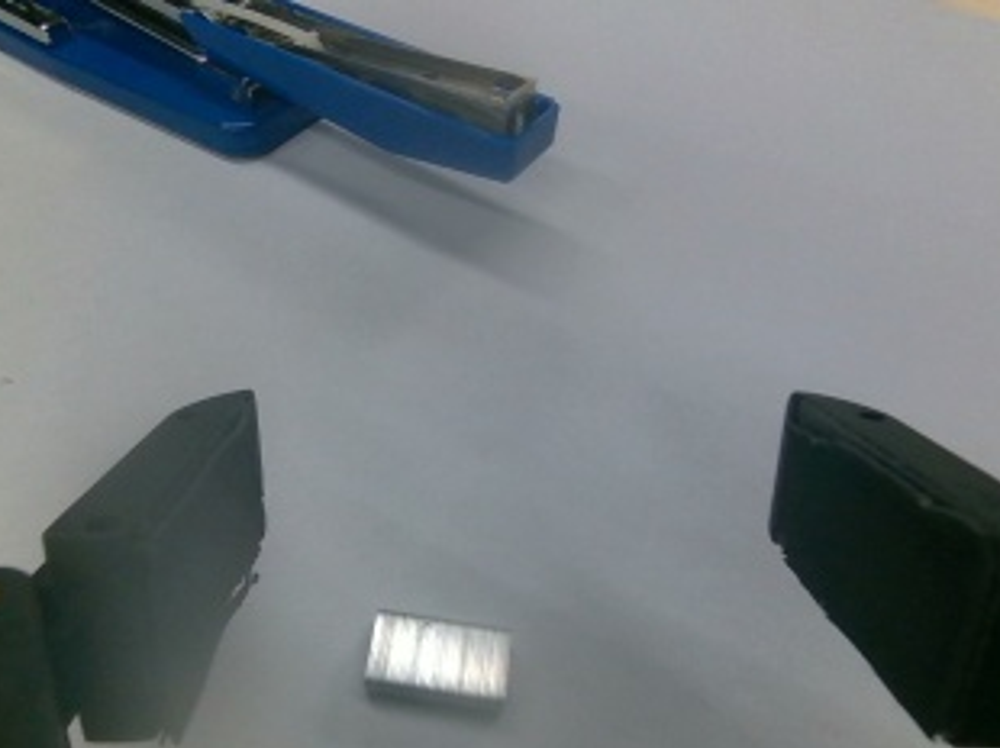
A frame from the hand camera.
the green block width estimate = not in frame
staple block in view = yes
